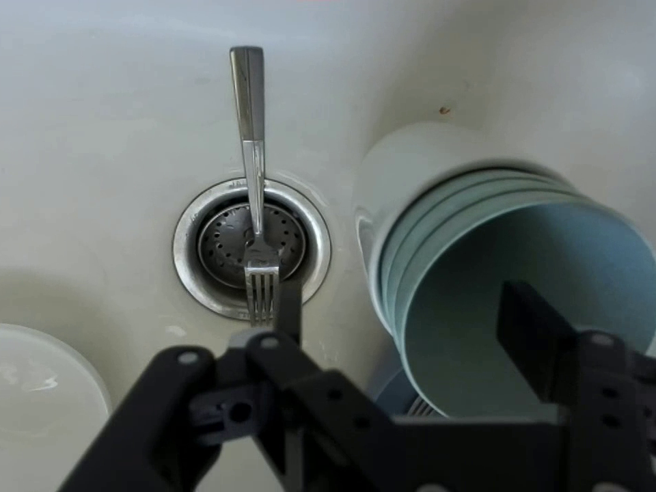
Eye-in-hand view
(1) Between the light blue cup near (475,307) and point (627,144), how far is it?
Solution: That's roughly 0.206 metres.
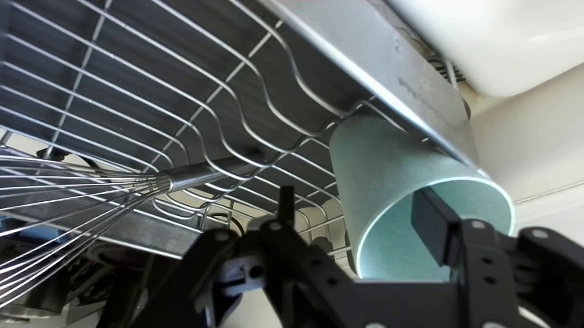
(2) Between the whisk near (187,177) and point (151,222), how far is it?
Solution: That's roughly 0.148 metres.
